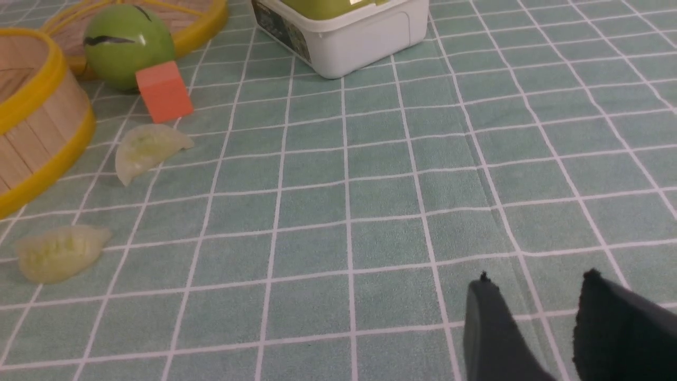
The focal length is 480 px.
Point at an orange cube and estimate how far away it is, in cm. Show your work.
Pixel: (161, 83)
Edge pixels: (154, 66), (173, 118)
Size in pixels = sqrt((173 - 154)^2 + (118 - 66)^2) = 55 px
True size ≈ 4.6 cm
Distance from the camera = focal length * true size / size in pixels = 480 * 4.6 / 55 = 40.1 cm
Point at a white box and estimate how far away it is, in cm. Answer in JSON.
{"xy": [339, 44], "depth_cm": 41.7}
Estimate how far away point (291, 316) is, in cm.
26.3
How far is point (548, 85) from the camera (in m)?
0.393
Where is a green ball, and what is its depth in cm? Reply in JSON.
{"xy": [128, 43], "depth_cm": 42.5}
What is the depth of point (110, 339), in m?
0.267
